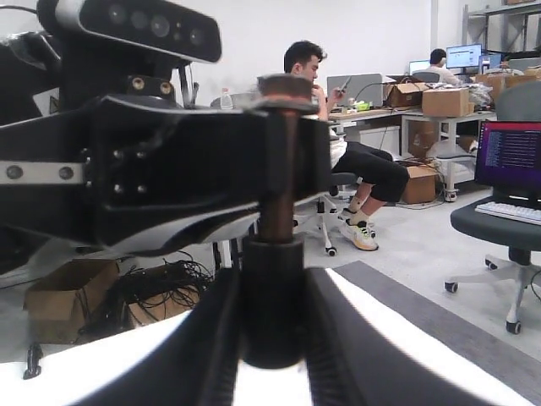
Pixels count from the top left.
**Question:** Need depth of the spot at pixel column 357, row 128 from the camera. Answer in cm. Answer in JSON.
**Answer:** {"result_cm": 359.8}

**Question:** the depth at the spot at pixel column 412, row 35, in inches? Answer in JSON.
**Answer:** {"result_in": 182.4}

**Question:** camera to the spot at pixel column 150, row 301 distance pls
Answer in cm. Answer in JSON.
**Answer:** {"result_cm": 183.2}

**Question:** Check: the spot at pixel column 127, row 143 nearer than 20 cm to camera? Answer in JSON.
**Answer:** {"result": true}

